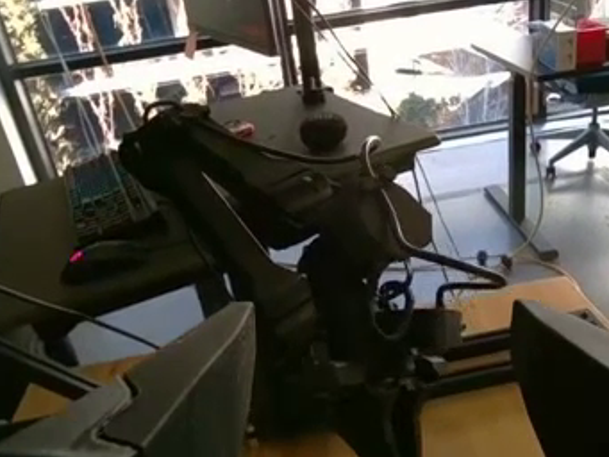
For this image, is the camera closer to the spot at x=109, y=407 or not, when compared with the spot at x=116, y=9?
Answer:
yes
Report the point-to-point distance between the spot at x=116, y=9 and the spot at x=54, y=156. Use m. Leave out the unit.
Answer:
0.99
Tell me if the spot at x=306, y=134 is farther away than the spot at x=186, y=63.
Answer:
no
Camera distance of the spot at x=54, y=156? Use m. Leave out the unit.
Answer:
3.67
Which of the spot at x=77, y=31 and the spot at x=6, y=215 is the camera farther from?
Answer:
spot at x=77, y=31
